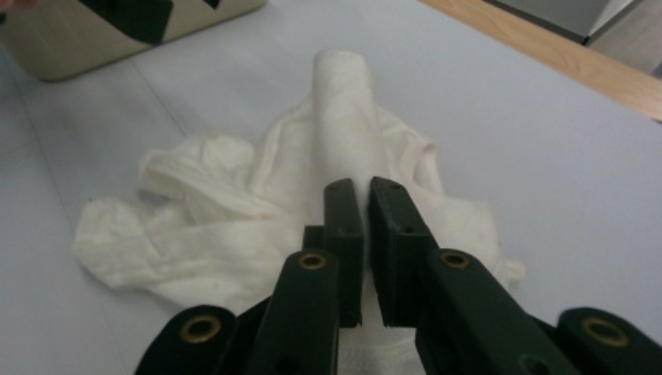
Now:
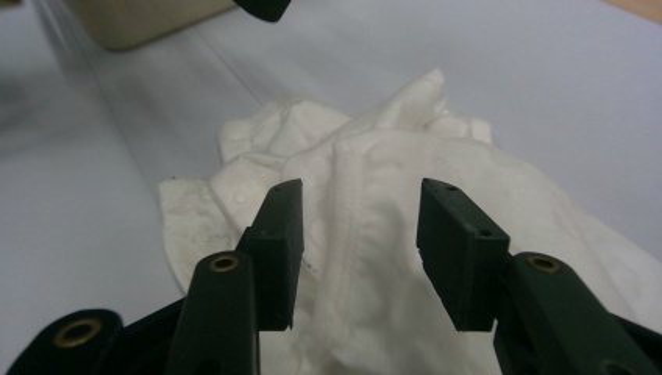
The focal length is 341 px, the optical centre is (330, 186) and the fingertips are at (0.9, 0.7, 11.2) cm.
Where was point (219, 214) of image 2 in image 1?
[129, 237]
